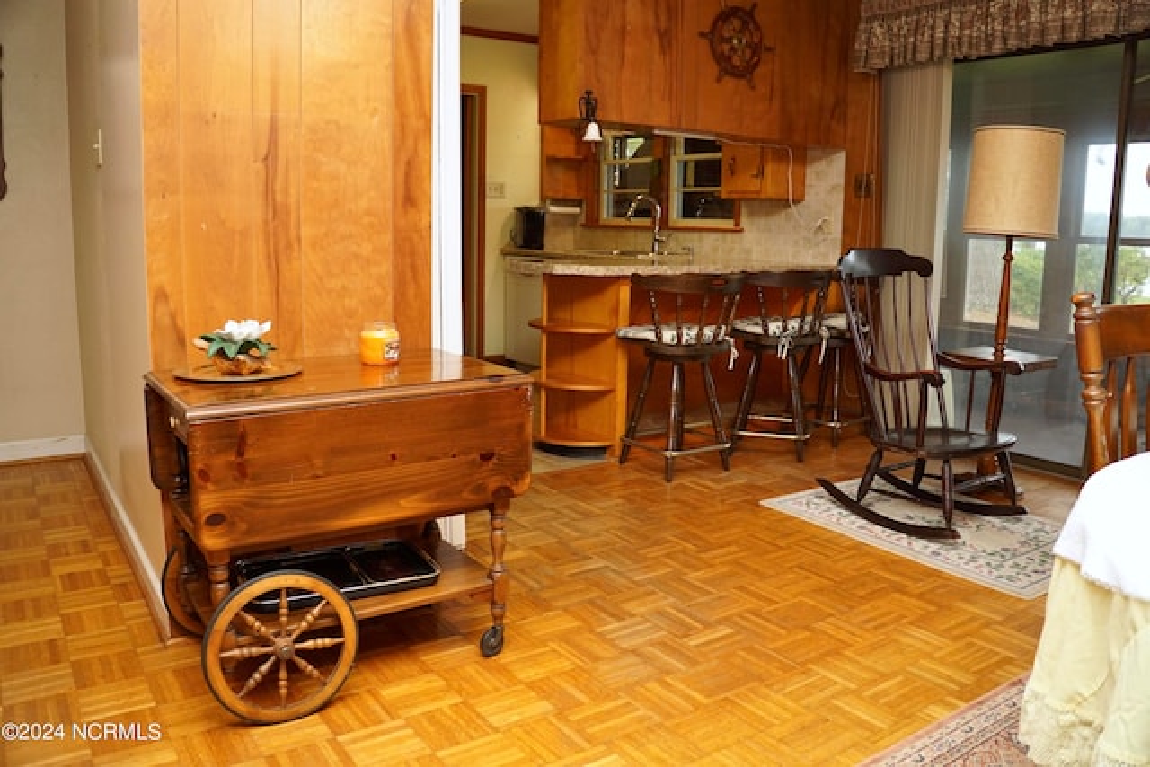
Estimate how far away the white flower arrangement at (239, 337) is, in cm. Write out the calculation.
Endpoints: (195, 346), (270, 342)
Physical size ≈ 17.1 cm
Apparent size = √((270 − 195)² + (346 − 342)²) = 75 px
Focal length ≈ 970 px
Depth = focal length × physical size / apparent size = 970 × 17.1 / 75 = 221.2 cm
